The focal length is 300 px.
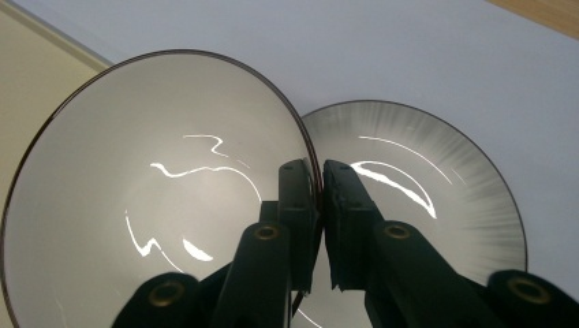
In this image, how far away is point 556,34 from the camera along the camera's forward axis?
0.768 ft

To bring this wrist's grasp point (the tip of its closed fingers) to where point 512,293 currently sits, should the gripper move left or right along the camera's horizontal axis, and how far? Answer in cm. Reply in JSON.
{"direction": "right", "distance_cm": 3.2}

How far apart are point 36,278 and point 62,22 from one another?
0.259 meters

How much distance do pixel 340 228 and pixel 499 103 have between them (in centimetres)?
22.3

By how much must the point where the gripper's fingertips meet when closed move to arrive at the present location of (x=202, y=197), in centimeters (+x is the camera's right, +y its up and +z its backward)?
(-5.2, -0.8, -3.7)

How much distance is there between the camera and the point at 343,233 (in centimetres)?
7.5

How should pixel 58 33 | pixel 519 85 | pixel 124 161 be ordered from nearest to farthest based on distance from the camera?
pixel 124 161, pixel 519 85, pixel 58 33

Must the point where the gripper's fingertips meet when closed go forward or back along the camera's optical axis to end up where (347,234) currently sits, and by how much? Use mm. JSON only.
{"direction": "back", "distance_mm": 38}

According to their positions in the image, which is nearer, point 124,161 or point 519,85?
point 124,161

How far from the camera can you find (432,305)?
48mm

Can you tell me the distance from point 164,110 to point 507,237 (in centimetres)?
22.6

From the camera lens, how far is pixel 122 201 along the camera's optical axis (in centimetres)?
14.4

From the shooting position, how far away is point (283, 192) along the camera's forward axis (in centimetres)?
8.4

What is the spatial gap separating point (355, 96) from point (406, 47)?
61 mm

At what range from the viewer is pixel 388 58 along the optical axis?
0.241 metres

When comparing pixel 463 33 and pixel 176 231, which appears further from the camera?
pixel 463 33

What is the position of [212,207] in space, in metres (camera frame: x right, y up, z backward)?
(-0.038, -0.021, -0.150)

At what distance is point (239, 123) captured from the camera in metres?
0.132

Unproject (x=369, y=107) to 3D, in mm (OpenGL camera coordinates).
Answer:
(60, 43, -220)

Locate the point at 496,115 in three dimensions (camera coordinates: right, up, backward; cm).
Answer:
(15.9, 3.8, -22.5)

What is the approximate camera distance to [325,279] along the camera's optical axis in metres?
0.204

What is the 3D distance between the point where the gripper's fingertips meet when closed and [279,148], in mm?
24

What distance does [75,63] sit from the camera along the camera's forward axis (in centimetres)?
25.9

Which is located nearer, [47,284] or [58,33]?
[47,284]

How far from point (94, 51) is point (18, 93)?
0.074 metres

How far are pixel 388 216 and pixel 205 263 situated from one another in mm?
130

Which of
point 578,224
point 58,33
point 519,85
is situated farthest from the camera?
point 58,33
